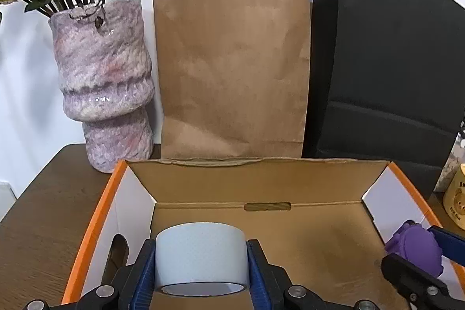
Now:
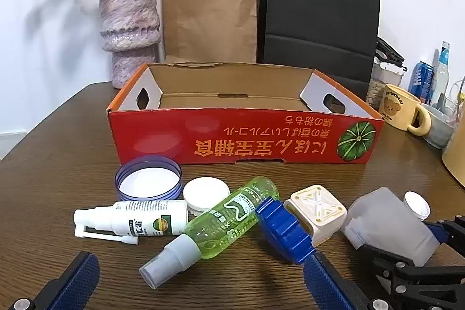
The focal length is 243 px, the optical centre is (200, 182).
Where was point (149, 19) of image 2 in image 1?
[130, 65]
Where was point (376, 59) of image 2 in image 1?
[458, 136]
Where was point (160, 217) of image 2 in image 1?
out of view
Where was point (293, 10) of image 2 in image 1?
[373, 60]
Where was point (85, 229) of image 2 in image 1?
out of view
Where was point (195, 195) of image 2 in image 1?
out of view
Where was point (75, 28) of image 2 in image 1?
[40, 67]
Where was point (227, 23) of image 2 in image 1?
[261, 71]
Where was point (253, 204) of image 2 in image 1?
out of view
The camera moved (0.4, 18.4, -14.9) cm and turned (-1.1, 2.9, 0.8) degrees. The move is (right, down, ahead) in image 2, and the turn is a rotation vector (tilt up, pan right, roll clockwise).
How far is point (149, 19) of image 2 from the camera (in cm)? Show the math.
Match in image 1: (130, 65)
Lens distortion: too large to triangulate
Depth by eye ~ 39.7 cm
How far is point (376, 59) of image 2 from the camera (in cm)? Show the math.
Match in image 1: (458, 136)
Lens distortion: too large to triangulate
Depth by eye ~ 37.2 cm
